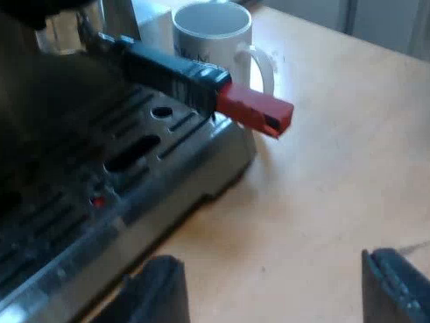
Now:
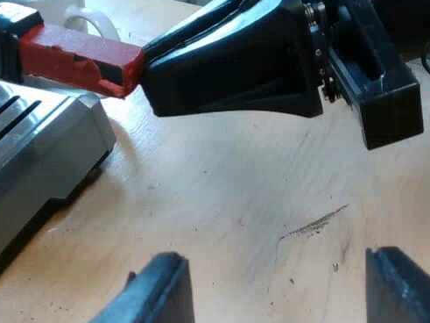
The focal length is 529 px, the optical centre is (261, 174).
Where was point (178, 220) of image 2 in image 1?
[293, 226]
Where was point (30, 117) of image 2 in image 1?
[200, 131]
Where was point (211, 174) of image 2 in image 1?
[326, 192]
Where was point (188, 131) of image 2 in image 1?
[315, 152]
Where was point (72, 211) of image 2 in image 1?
[216, 204]
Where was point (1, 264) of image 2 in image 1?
[164, 234]
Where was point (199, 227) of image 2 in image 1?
[308, 235]
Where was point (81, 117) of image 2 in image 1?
[235, 136]
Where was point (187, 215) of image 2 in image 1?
[301, 223]
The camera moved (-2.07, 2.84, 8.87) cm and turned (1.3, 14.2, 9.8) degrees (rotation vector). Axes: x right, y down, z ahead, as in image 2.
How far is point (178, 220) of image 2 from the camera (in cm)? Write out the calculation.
Match in image 1: (293, 226)
Lens distortion: small
With the camera's turn undone = (293, 226) rotated by (-1.3, -14.2, -9.8) degrees = (171, 244)
Disparity in y = 244 − 220 = 24 px
Pixels from centre = 244 − 174 = 70 px
Depth = (focal length × move down − pixels from centre × move ahead) / disparity = (529 × 2.84 − 70 × 8.87) / 24 = (1502.36 − 620.9) / 24 = 881.46 / 24 = 36.7 cm
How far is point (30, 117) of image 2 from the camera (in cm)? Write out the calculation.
Match in image 1: (200, 131)
Lens distortion: small
With the camera's turn undone = (200, 131) rotated by (-1.3, -14.2, -9.8) degrees = (55, 164)
Disparity in y = 164 − 117 = 47 px
Pixels from centre = 164 − 174 = -10 px
Depth = (focal length × move down − pixels from centre × move ahead) / disparity = (529 × 2.84 − (-10) × 8.87) / 47 = (1502.36 − (-88.7)) / 47 = 1591.06 / 47 = 33.9 cm
